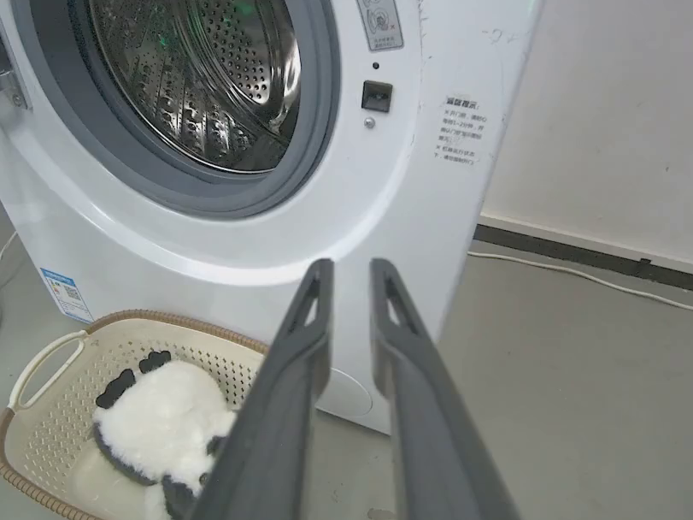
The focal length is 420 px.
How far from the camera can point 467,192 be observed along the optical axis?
0.32m

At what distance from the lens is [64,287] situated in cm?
64.7

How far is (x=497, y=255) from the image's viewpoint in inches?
36.74

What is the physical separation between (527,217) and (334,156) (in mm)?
672

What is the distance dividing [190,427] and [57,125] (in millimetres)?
382

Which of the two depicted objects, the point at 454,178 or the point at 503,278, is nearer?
the point at 454,178

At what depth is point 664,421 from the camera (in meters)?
0.65

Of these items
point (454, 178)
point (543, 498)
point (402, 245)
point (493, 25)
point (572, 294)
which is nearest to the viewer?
point (493, 25)

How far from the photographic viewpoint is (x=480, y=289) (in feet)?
2.79

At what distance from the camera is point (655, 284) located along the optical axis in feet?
2.85

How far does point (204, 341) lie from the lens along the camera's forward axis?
1.859ft

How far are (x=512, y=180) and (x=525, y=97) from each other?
170 mm

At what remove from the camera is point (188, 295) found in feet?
1.76

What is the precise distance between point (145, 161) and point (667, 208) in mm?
904

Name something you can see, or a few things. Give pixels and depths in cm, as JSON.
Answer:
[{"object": "plush", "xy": [163, 422], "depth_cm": 49.0}, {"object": "basket", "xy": [44, 422], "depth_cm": 49.3}]

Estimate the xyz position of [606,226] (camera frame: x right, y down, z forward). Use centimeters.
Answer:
(53.0, -6.9, 85.3)

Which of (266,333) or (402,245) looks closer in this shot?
(402,245)

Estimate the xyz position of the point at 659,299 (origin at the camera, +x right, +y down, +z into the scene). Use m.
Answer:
(0.630, 0.080, 0.840)
